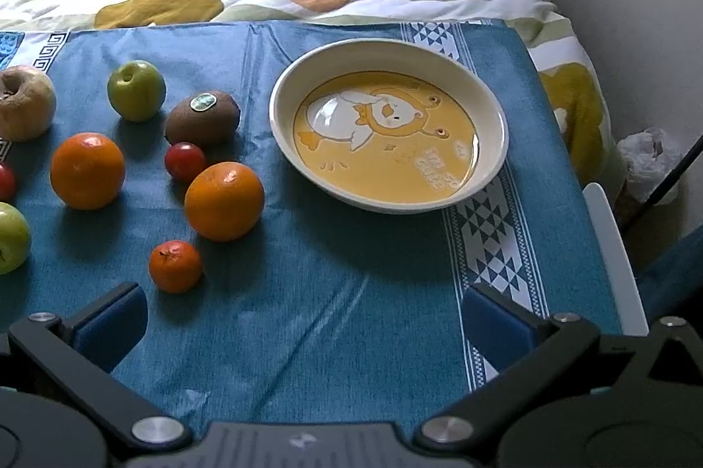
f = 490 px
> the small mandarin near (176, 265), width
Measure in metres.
Close to 0.038 metres.
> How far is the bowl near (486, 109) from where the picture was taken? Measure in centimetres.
Its depth is about 42.0 centimetres.
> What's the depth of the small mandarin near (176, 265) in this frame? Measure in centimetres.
32.0 centimetres, roughly.
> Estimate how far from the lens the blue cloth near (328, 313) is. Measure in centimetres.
About 32.6 centimetres from the camera.
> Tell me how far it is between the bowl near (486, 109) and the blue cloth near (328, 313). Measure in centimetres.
Approximately 23.3 centimetres.
